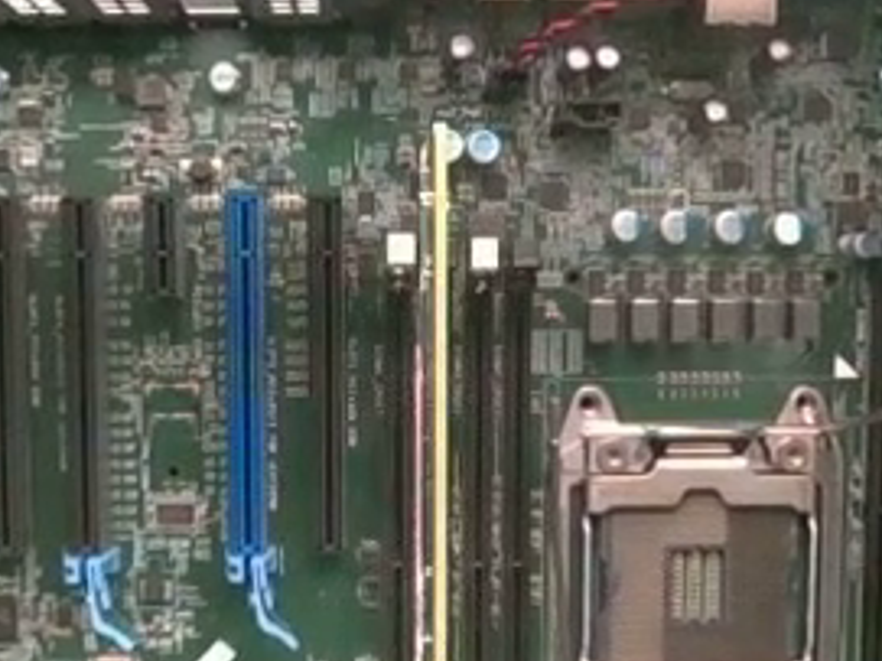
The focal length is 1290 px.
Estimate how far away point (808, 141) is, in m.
0.327
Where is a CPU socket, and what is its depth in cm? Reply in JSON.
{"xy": [698, 577], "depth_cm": 33.3}
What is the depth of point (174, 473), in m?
0.331
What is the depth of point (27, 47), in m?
0.323
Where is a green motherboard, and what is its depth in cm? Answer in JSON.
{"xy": [704, 232], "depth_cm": 32.7}
